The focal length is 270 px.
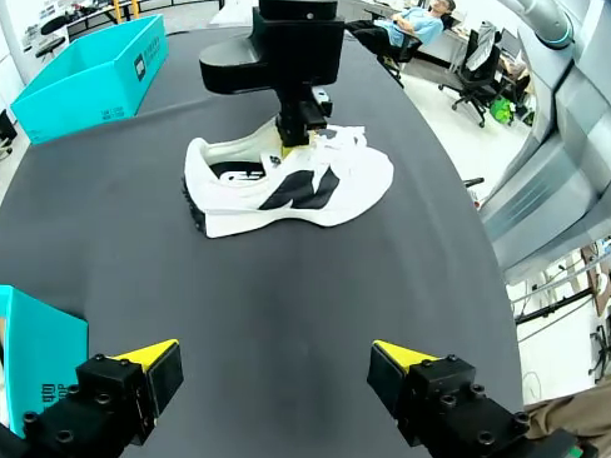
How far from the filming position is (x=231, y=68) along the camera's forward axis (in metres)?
0.17

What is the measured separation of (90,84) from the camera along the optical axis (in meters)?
0.31

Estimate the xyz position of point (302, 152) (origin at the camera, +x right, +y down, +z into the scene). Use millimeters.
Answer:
(-2, -84, 282)

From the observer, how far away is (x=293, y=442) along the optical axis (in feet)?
0.72

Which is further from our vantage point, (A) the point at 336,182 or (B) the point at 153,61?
(B) the point at 153,61

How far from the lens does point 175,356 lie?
0.09 metres

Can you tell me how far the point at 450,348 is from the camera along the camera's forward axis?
304mm

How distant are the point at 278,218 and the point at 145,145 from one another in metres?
0.28

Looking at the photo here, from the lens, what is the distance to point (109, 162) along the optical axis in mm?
353

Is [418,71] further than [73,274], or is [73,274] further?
[418,71]

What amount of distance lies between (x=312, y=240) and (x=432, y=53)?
13.806 ft

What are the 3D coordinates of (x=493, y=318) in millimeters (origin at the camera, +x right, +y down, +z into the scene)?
(319, 140, 340)

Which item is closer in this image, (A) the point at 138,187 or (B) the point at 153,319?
(B) the point at 153,319

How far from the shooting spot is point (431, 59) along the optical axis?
3.06 metres

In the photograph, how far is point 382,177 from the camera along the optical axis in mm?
362

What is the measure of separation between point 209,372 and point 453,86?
12.710 feet

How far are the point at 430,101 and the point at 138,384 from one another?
114.68 inches

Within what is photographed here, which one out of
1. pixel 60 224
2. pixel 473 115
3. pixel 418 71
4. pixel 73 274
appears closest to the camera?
pixel 73 274

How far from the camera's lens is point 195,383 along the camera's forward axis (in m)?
0.23

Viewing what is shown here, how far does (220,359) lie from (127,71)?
1.708ft

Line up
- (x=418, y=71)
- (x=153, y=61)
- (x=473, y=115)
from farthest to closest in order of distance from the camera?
(x=418, y=71) → (x=473, y=115) → (x=153, y=61)

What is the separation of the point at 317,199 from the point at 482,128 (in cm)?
303.4

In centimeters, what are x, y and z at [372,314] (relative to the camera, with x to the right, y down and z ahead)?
(8.5, 10.5, 31.1)
